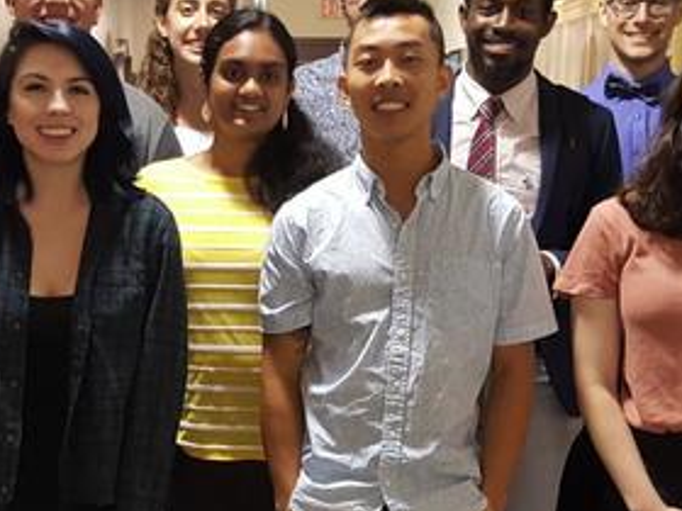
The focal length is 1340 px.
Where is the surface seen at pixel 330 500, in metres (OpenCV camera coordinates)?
(-0.02, 0.39, 2.10)

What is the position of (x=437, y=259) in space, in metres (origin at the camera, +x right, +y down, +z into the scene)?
(0.15, 0.01, 2.12)

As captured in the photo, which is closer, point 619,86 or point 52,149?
point 52,149

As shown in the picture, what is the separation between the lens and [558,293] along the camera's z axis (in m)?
2.38

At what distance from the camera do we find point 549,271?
2555mm

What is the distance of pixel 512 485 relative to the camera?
2.63 m

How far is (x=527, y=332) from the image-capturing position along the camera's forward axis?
2157mm

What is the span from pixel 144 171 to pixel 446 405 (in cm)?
76

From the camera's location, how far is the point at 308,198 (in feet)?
7.16

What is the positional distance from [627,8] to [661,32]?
93 millimetres

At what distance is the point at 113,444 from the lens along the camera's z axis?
2.09 metres

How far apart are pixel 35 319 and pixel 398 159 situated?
2.07 feet

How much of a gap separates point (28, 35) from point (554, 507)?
4.42ft

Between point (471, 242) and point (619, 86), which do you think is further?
point (619, 86)

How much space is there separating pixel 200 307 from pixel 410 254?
423mm

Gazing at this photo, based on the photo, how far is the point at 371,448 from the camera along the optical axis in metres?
2.09

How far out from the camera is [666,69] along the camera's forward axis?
3172 millimetres

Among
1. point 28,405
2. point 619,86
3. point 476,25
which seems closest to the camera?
point 28,405

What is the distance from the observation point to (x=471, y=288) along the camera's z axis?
83.5 inches

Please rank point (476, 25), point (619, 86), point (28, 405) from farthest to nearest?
point (619, 86) > point (476, 25) > point (28, 405)

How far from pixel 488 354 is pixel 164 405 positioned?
1.71ft

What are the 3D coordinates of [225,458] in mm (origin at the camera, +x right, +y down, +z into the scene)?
(-203, 356, 2324)

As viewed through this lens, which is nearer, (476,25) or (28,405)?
(28,405)
